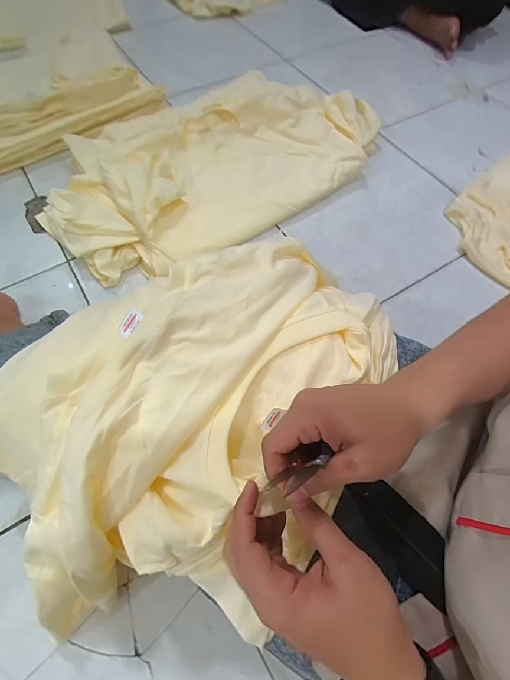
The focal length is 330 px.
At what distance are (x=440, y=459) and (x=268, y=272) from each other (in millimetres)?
249

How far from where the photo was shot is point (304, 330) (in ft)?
1.099

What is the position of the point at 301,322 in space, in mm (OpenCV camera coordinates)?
(47, -18, 338)

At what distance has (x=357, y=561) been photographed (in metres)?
0.219

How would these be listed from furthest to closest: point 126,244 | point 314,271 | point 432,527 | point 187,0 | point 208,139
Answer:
point 187,0 > point 208,139 > point 126,244 > point 314,271 > point 432,527

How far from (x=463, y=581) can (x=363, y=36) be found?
1.537 metres

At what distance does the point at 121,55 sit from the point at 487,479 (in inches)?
48.31

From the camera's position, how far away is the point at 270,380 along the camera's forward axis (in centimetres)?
33.2

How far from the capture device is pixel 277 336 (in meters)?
0.333

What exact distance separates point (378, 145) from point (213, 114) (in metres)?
0.415

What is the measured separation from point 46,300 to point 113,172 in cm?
26.1

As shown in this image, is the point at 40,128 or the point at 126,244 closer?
the point at 126,244

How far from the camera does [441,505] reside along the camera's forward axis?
0.966 ft

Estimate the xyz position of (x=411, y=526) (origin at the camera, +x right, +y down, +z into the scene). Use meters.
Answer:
(0.137, 0.163, 0.293)

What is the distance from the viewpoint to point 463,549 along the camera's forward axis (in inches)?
9.65

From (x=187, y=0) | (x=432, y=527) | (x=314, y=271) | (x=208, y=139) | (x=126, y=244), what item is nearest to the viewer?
(x=432, y=527)

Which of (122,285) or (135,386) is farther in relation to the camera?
(122,285)

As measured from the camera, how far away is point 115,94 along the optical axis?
73.6cm

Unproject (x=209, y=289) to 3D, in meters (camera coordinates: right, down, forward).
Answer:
(-0.046, -0.051, 0.338)

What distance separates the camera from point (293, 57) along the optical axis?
131.8 cm

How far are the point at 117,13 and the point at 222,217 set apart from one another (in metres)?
1.005

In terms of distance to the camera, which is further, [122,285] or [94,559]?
[122,285]

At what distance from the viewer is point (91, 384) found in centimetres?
32.0
